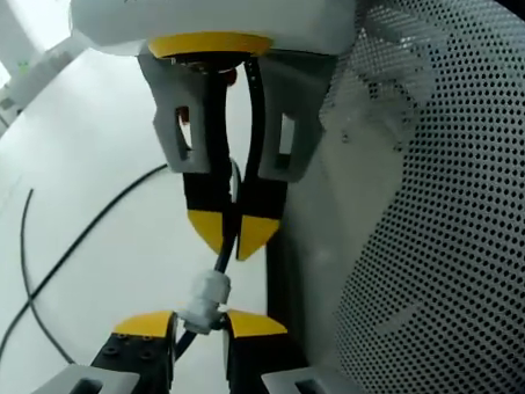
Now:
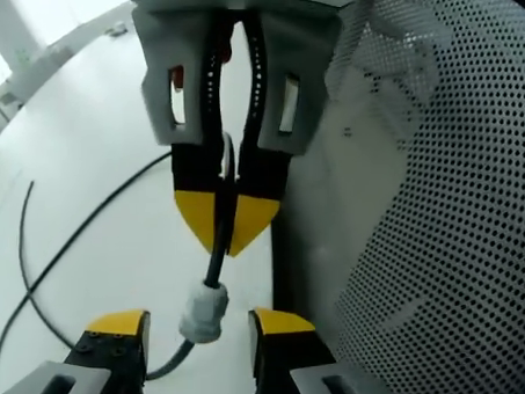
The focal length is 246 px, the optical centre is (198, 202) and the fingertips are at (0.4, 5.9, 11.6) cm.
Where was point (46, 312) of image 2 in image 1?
[47, 319]
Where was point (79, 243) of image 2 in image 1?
[80, 252]
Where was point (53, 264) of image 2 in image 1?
[55, 272]
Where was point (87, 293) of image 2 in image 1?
[88, 300]
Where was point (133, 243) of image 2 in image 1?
[135, 250]
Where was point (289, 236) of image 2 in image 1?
[286, 243]
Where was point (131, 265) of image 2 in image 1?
[132, 272]
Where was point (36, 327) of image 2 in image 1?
[36, 334]
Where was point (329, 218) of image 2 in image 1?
[326, 225]
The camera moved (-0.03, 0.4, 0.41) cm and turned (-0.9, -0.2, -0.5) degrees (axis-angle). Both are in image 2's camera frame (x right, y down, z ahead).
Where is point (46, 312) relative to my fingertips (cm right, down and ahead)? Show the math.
Same point in image 1: (47, 319)
Lens distortion: too large to triangulate
Estimated depth ≈ 24.0 cm
Right of the camera ≈ -18.8 cm
Down from the camera ≈ 13.6 cm
Offset = (right, down, depth) - fingertips = (-18.8, 13.6, 24.0) - (0.4, 5.9, 11.6) = (-19.2, 7.7, 12.4) cm
Would closing now pinch that exact spot? no
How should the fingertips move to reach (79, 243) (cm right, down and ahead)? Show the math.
Same point in image 1: (80, 252)
Lens distortion: too large to triangulate
Estimated depth ≈ 28.7 cm
Right of the camera ≈ -15.3 cm
Down from the camera ≈ 5.4 cm
Offset = (right, down, depth) - fingertips = (-15.3, 5.4, 28.7) - (0.4, 5.9, 11.6) = (-15.7, -0.5, 17.1) cm
Would closing now pinch that exact spot? no
